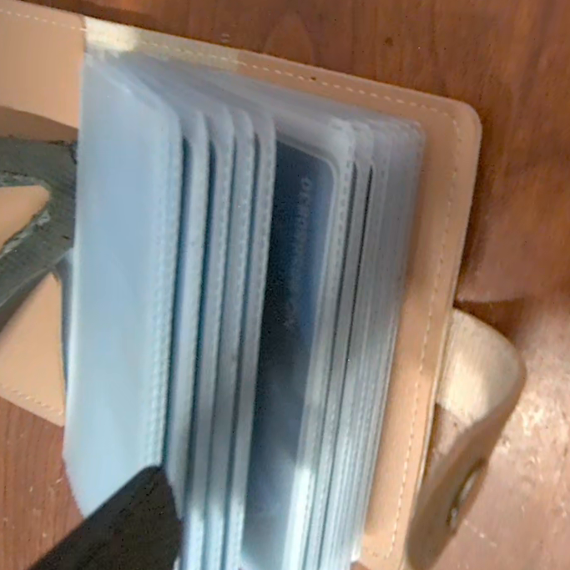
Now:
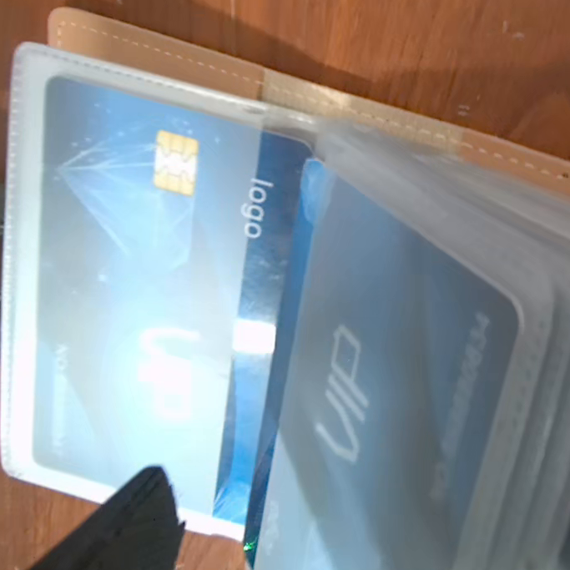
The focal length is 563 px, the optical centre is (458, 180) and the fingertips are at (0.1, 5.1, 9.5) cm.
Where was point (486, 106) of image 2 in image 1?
[241, 30]
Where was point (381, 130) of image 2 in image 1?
[165, 59]
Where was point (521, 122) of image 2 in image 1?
[268, 39]
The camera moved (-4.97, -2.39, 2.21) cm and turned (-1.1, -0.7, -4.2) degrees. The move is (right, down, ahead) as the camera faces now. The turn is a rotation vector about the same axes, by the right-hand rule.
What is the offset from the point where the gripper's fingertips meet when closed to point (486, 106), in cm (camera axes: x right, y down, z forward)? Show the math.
Same point in image 1: (241, 30)
Lens distortion: small
Corrected for the turn = (241, 30) rotated by (1.1, 0.7, 4.2) degrees = (260, 4)
Disparity in x = 260 - 486 = -226 px
Pixels from centre = 260 - 458 = -198 px
Depth = (focal length · move right - pixels from centre · move ahead) / disparity = (563 · (-4.97) - (-198) · 2.21) / (-226) = (-2798.11 - (-437.58)) / (-226) = -2360.53 / (-226) = 10.4 cm
Right of the camera = (x - centre x) · depth / focal length = (486 - 458) · 10.4 / 563 = 0.5 cm
Down from the camera = (y - centre y) · depth / focal length = (106 - 180) · 10.4 / 563 = -1.4 cm
From the fingertips = (right, down, depth) - fingertips = (0.5, -1.4, 10.4) - (0.1, 5.1, 9.5) = (0.4, -6.5, 0.9) cm
If I closed now, would that point be between the fingertips? no
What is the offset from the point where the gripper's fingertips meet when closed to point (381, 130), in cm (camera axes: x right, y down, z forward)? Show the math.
Same point in image 1: (165, 59)
Lens distortion: small
Corrected for the turn = (165, 59) rotated by (1.1, 0.7, 4.2) degrees = (182, 28)
Disparity in x = 182 - 381 = -199 px
Pixels from centre = 182 - 458 = -276 px
Depth = (focal length · move right - pixels from centre · move ahead) / disparity = (563 · (-4.97) - (-276) · 2.21) / (-199) = (-2798.11 - (-609.96)) / (-199) = -2188.15 / (-199) = 11.0 cm
Right of the camera = (x - centre x) · depth / focal length = (381 - 458) · 11.0 / 563 = -1.5 cm
Down from the camera = (y - centre y) · depth / focal length = (130 - 180) · 11.0 / 563 = -1.0 cm
From the fingertips = (right, down, depth) - fingertips = (-1.5, -1.0, 11.0) - (0.1, 5.1, 9.5) = (-1.6, -6.1, 1.5) cm
If I closed now, would that point be between the fingertips? no
